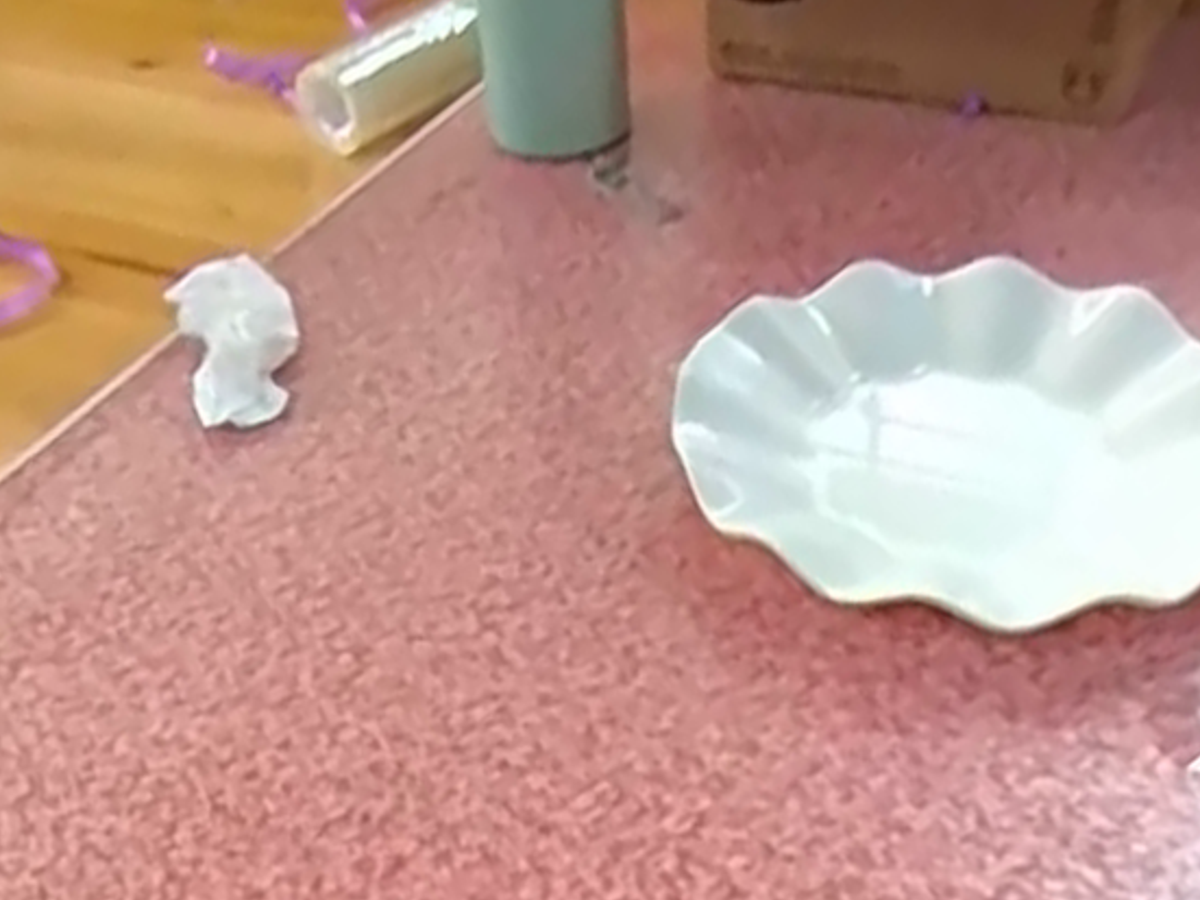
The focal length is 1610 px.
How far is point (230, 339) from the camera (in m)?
0.623
